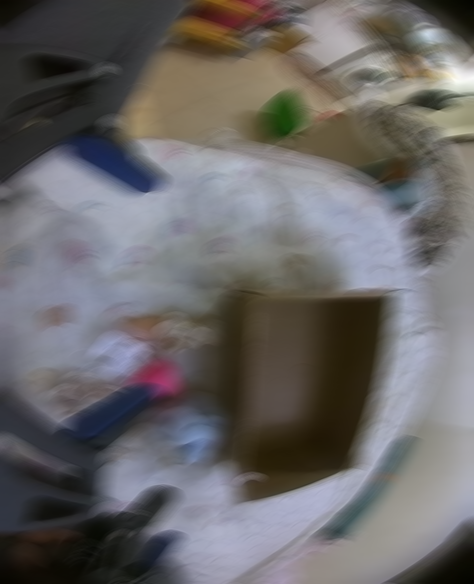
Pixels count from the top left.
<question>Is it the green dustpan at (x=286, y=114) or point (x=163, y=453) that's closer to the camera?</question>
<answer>point (x=163, y=453)</answer>
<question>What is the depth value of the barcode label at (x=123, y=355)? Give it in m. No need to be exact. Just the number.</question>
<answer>0.19</answer>
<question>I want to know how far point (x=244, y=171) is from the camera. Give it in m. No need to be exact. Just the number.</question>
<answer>0.28</answer>
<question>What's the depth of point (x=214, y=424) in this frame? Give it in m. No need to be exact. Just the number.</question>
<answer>0.21</answer>
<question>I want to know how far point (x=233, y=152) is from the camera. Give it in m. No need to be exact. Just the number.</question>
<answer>0.31</answer>
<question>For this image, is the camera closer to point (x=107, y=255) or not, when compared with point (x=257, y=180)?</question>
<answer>yes</answer>
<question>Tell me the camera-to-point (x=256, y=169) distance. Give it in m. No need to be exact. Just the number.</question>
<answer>0.29</answer>
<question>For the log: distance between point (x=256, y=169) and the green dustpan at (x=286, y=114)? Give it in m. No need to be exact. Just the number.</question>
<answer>0.88</answer>
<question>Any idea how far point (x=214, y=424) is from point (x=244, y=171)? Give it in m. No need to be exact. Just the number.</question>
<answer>0.32</answer>
